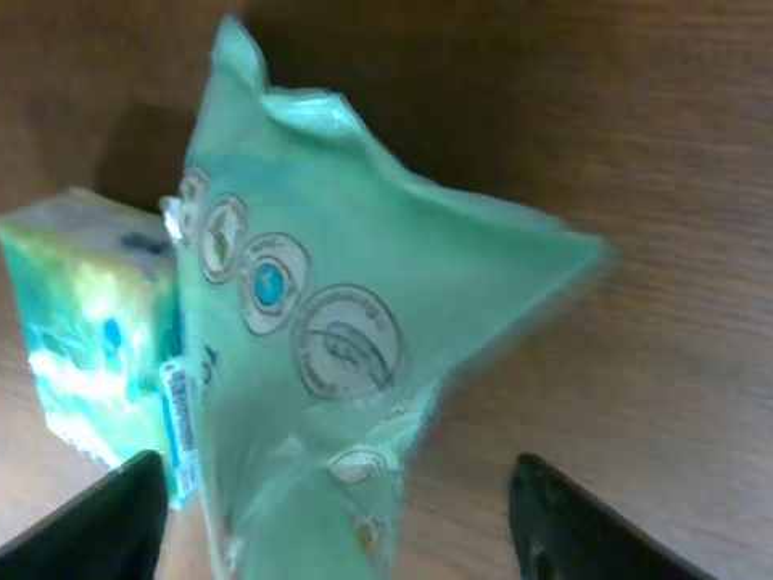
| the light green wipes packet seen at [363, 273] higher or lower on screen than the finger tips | Higher. |
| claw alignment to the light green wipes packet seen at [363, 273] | Right: 4 mm, then up: 46 mm. |
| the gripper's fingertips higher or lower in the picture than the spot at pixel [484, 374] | Lower. |
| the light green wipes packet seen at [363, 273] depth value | 63 mm. |
